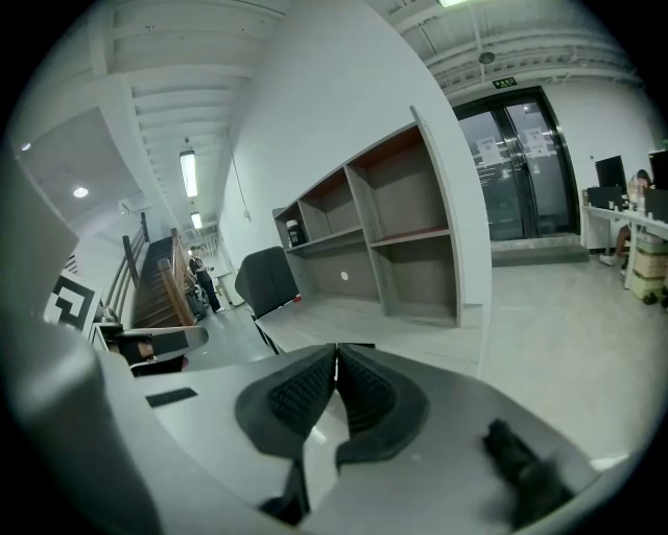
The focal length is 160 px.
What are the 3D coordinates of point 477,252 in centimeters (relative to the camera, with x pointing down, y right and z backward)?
(-4.4, 40.0, -37.2)

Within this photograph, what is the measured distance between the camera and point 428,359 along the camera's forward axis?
1.014 ft

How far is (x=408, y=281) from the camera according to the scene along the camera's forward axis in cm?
57.0

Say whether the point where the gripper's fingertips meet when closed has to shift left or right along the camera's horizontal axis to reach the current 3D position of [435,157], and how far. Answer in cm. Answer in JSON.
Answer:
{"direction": "right", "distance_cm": 22.2}

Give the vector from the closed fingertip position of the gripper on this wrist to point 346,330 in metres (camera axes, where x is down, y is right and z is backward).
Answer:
(0.174, 0.025, -0.429)

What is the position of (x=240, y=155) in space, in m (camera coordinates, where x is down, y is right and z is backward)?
(-1.225, -1.098, -1.318)

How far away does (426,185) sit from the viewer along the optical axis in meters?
0.409

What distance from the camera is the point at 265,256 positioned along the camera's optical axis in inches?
37.23

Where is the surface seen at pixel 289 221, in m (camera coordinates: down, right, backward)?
(-0.290, -0.322, -0.929)

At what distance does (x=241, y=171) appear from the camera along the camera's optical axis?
4.671 ft

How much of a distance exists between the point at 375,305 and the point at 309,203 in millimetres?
554

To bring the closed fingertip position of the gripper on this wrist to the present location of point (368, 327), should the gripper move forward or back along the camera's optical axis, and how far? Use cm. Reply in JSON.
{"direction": "forward", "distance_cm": 40.6}

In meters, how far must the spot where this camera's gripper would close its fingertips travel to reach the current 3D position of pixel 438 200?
0.491

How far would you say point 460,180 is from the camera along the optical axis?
0.337 meters

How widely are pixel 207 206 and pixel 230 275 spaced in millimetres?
1975

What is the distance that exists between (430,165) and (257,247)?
192.1 centimetres

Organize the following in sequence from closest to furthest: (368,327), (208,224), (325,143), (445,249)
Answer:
(445,249), (368,327), (325,143), (208,224)

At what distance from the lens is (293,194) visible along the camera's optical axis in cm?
89.3

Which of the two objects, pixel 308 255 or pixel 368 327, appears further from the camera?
pixel 308 255

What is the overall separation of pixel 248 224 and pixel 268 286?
1.207 m

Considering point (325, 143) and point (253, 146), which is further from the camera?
point (253, 146)

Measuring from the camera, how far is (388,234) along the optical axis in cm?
56.3

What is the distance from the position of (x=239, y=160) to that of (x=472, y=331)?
2.295 meters

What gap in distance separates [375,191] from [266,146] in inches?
39.12

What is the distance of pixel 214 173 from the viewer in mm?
2177

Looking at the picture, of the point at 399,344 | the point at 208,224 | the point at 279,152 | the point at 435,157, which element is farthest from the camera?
the point at 208,224

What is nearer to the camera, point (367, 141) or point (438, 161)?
point (438, 161)
